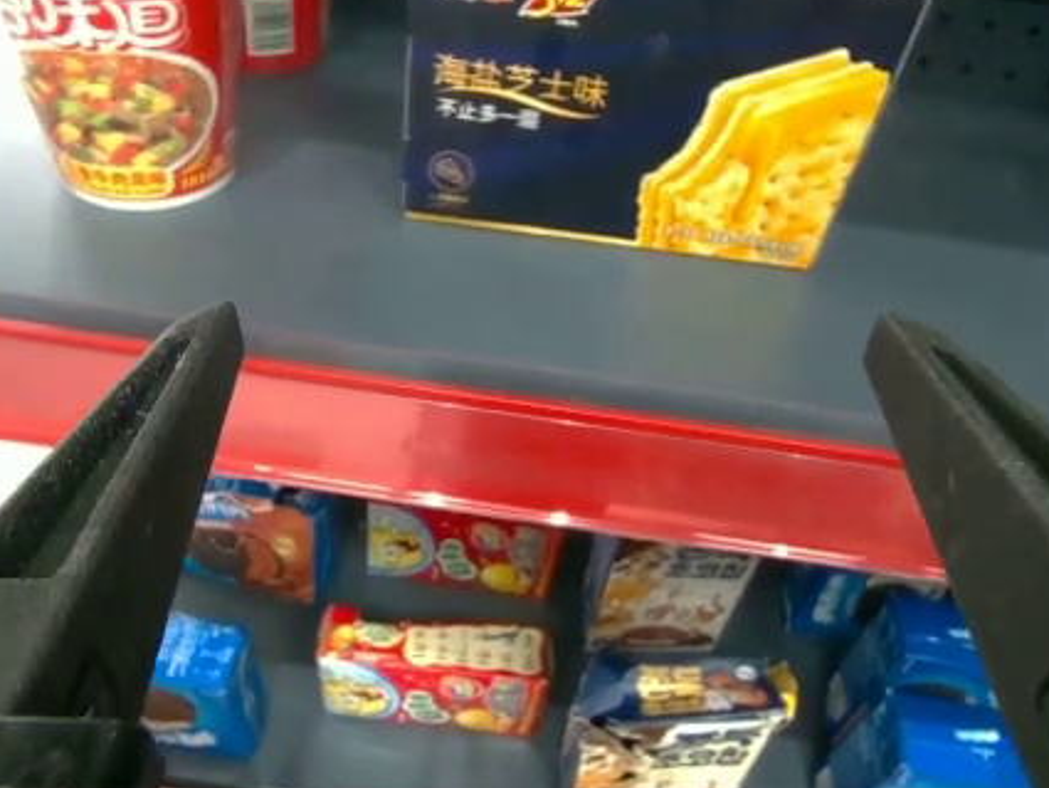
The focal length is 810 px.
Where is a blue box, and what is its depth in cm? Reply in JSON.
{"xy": [203, 717], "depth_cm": 51.0}
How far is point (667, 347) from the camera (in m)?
0.260
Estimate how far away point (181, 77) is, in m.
0.262
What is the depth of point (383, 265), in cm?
27.9
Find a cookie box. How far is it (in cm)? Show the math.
Location: (433, 675)
Opposite edges: (319, 658), (547, 684)
Span in pixels = sqrt((547 - 319)**2 + (684 - 658)**2) = 229 px
Actual span ~ 14.9 cm
Distance = focal length * actual span / span in pixels = 810 * 14.9 / 229 = 52.7 cm
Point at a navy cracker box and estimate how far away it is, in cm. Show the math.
Location: (652, 65)
Opposite edges: (410, 56), (878, 117)
Span in pixels = sqrt((878 - 410)**2 + (117 - 56)**2) = 472 px
Actual span ~ 15.4 cm
Distance = focal length * actual span / span in pixels = 810 * 15.4 / 472 = 26.4 cm
